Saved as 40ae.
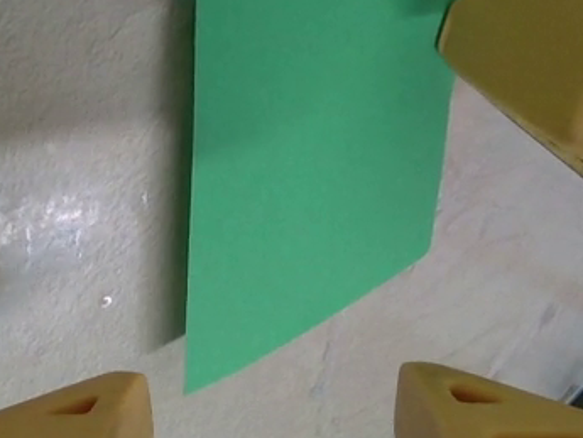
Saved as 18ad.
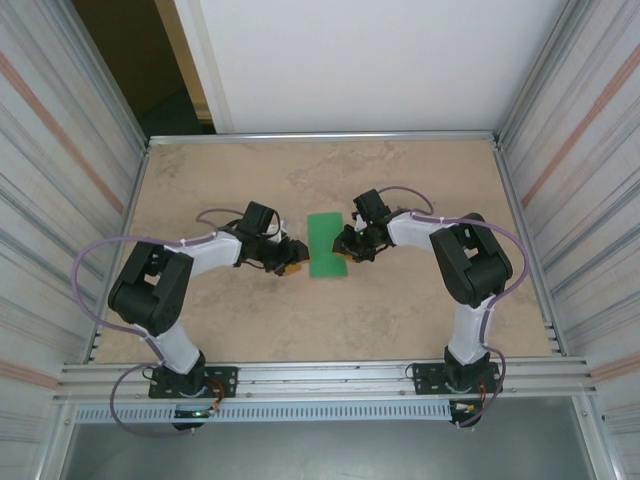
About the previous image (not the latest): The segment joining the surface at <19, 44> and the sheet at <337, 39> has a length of 3 inches.
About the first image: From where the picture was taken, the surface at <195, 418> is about 6 inches away.
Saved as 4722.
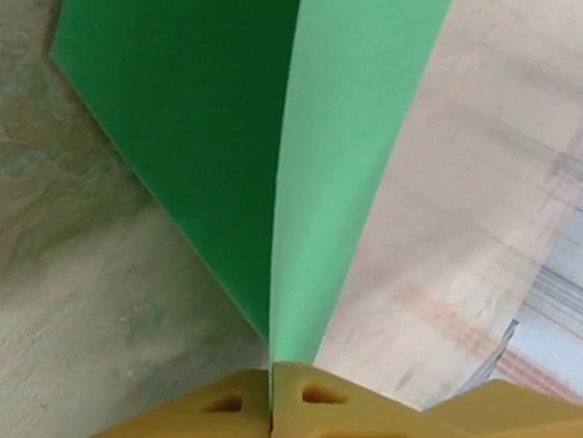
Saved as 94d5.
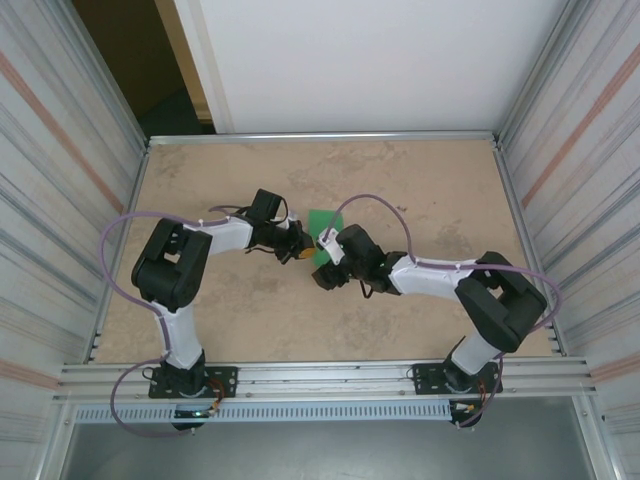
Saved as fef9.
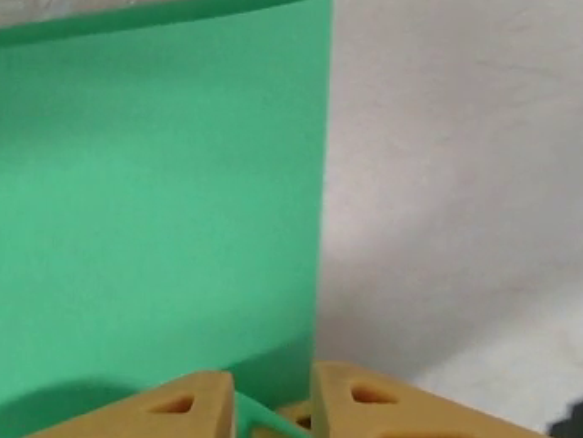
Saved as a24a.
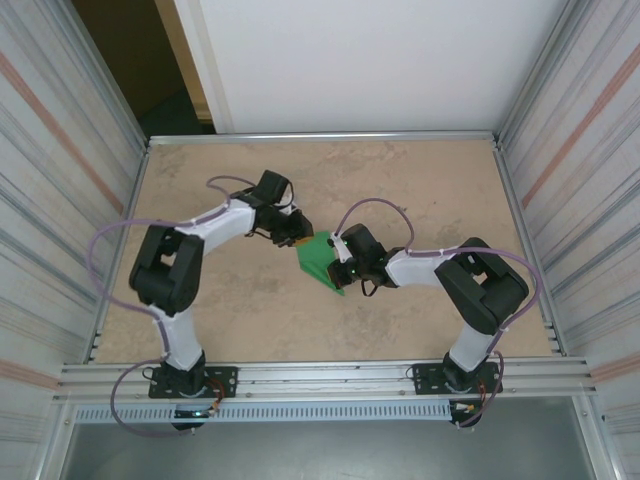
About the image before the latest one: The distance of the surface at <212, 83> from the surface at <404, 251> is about 4 inches.
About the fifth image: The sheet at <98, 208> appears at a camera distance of 5 inches.
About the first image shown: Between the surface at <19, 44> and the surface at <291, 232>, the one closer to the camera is the surface at <19, 44>.
